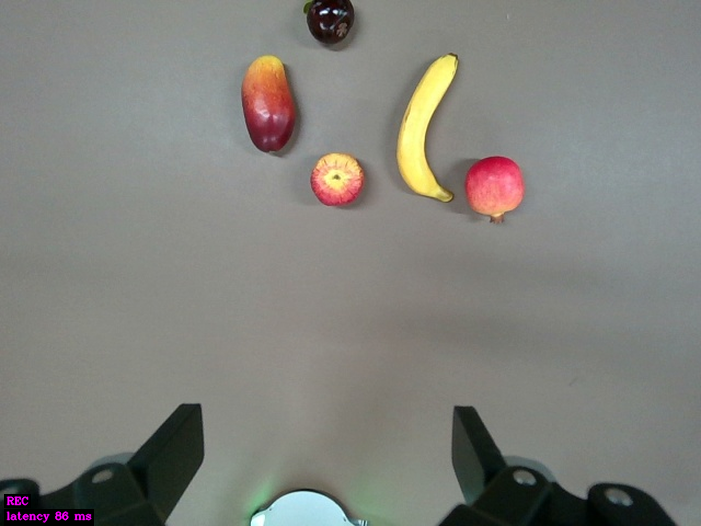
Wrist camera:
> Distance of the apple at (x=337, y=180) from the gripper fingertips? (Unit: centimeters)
42.2
